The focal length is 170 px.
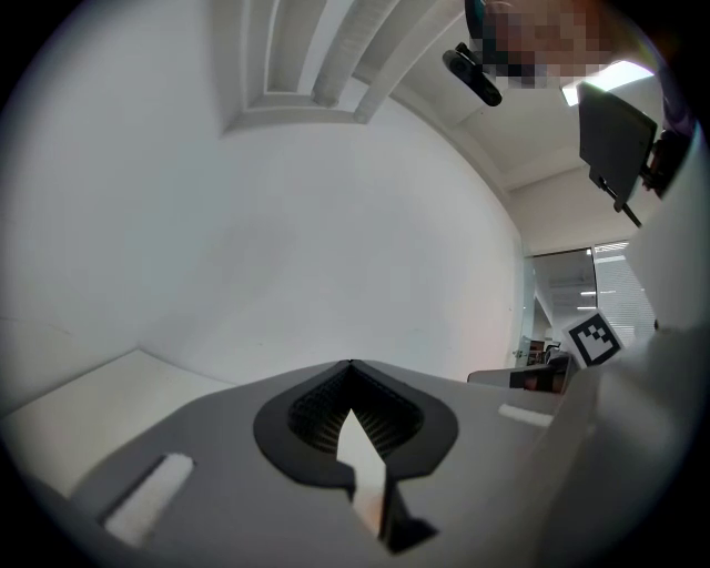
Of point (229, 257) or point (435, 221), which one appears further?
point (435, 221)

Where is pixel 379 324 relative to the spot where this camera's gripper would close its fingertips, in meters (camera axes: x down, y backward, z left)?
(0.109, -0.516, -0.089)

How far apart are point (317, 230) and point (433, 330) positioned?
67.5 centimetres

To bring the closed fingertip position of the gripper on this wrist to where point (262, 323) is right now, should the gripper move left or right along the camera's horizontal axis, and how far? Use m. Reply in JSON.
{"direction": "left", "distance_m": 0.289}

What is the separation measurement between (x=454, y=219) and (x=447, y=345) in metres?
0.733

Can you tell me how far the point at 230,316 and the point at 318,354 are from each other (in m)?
0.303

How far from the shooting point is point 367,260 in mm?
626

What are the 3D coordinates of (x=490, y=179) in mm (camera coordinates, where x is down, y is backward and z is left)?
(-1372, -1649, -1807)

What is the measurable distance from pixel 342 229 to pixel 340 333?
14.65 inches

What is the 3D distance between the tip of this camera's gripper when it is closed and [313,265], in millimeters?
469

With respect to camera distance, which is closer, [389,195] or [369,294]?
[369,294]

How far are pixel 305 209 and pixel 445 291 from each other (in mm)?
747

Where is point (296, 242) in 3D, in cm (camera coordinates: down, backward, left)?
(-13.1, -52.6, 19.0)

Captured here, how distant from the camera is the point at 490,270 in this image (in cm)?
104.7

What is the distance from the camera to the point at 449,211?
0.879 meters

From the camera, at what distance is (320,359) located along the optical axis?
20.64 inches

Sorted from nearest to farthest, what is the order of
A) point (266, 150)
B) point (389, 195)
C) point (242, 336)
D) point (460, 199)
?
point (242, 336)
point (266, 150)
point (389, 195)
point (460, 199)

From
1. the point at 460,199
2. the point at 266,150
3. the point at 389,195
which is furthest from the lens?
the point at 460,199

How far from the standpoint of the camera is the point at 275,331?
479 millimetres

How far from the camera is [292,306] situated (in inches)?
19.90

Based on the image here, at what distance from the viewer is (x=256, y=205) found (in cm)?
47.9

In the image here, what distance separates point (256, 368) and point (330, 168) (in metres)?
0.770

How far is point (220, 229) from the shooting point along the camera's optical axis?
429mm

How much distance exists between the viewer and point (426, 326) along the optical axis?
2.384 ft

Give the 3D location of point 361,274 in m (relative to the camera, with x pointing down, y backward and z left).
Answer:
(-0.028, -0.609, -0.023)

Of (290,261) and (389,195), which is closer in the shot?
(290,261)

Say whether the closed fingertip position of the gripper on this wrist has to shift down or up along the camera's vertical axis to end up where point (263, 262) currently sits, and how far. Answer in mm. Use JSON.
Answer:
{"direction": "up", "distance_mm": 115}
